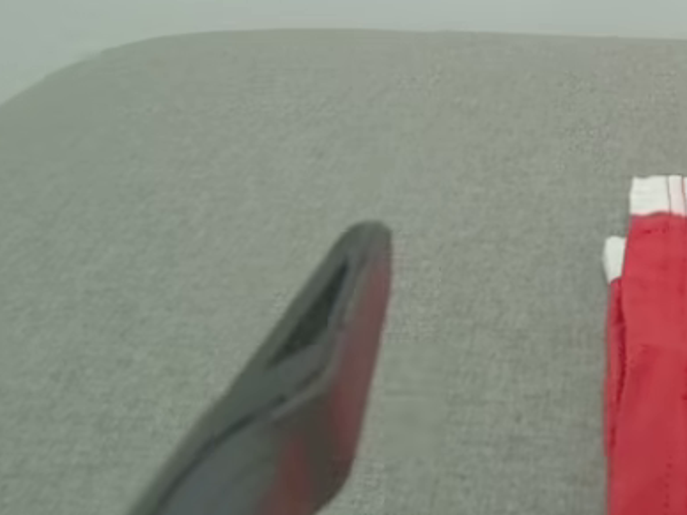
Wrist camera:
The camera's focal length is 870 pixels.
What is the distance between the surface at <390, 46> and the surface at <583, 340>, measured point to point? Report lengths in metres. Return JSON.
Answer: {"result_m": 0.259}
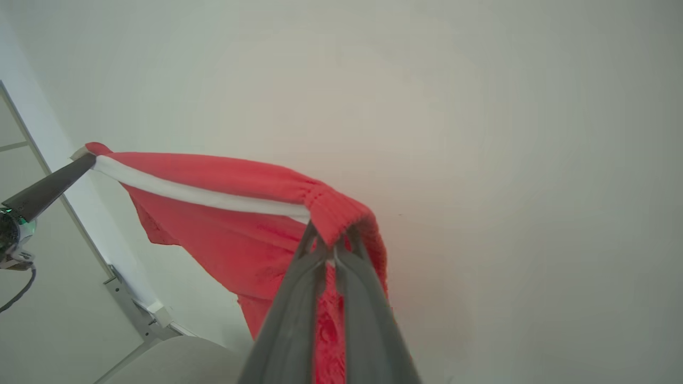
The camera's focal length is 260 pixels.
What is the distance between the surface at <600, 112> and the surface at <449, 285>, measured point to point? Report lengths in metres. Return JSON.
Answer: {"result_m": 0.199}
